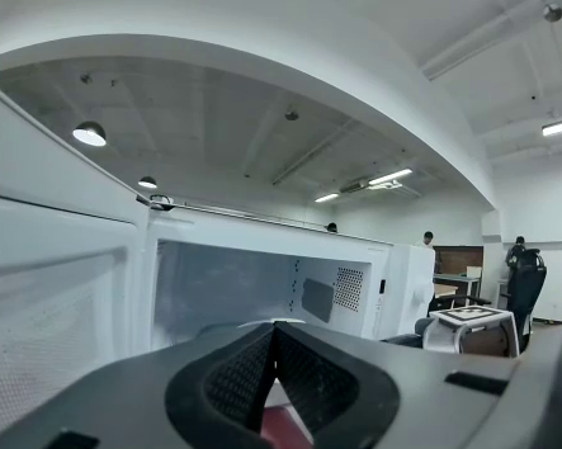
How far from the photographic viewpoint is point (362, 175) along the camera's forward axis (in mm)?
5024

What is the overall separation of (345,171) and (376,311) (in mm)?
5249

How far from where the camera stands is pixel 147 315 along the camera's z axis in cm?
14.6

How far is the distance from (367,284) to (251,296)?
284 mm

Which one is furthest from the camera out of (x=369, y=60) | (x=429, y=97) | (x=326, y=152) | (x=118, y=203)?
(x=326, y=152)

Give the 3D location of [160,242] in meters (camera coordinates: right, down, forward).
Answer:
(-0.119, 0.018, 0.168)

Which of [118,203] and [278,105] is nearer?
[118,203]

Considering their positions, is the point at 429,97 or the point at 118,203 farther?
the point at 429,97

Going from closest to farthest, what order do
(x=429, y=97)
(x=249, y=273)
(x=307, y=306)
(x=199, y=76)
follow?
(x=307, y=306), (x=249, y=273), (x=429, y=97), (x=199, y=76)

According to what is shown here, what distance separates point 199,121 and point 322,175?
141.02 inches

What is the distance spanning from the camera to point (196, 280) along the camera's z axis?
396 millimetres

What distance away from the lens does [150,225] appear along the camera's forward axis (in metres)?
0.153

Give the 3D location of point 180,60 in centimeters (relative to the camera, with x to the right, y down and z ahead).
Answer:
(-66.5, -112.8, 96.5)

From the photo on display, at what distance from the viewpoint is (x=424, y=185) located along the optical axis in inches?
169.95

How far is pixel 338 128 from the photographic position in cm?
338.6

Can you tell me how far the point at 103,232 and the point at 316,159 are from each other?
16.106 feet

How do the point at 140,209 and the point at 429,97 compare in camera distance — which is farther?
the point at 429,97

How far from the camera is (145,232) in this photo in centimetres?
13.7

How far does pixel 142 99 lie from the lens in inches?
107.68

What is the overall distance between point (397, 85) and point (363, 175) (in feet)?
11.872

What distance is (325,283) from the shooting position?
0.359 meters

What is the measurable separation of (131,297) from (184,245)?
282mm

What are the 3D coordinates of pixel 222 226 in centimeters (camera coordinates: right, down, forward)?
(-5.7, 0.2, 18.1)
